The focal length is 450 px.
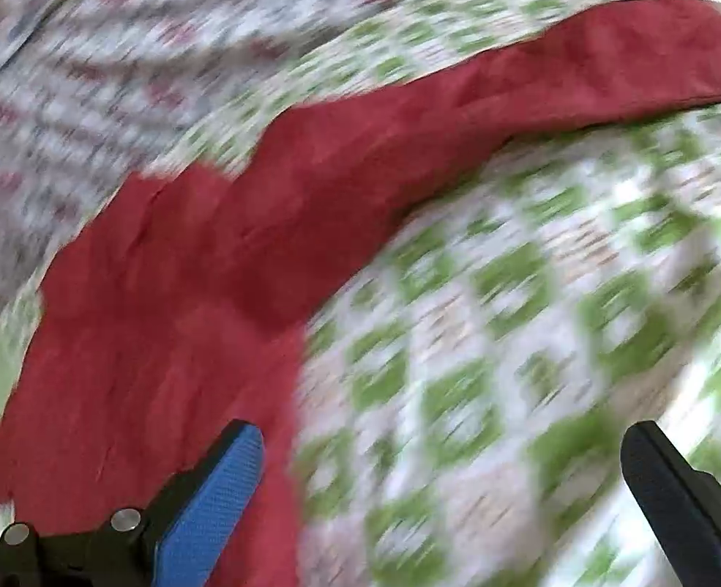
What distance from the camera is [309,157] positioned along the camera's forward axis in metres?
0.286

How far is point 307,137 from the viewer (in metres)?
0.293

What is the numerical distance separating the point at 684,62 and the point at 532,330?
0.198 m

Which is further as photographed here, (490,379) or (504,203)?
(504,203)

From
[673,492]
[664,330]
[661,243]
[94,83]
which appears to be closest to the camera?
[673,492]

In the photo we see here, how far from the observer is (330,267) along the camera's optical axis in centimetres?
27.5

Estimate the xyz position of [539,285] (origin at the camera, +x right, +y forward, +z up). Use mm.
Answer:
(88, 211, 4)

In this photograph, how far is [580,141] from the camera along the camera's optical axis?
234 mm

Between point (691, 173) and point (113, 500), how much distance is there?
0.406m

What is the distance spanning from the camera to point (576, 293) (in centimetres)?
19.7

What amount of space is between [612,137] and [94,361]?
0.414m

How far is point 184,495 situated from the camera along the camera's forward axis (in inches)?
3.20

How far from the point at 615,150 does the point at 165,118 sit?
0.527 m

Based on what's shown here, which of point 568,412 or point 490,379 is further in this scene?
point 490,379

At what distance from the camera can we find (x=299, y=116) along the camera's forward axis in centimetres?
30.6

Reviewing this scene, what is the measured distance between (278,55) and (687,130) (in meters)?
0.462

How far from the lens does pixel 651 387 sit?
0.149m

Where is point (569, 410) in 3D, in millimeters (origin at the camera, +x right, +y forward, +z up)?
(87, 172, -50)

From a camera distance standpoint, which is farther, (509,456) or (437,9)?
(437,9)

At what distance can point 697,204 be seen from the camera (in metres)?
0.172

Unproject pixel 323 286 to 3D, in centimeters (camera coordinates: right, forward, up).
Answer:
(-2.3, 27.7, 0.4)

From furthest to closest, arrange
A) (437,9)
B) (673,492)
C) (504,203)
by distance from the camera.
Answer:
(437,9) → (504,203) → (673,492)

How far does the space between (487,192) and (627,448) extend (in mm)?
190
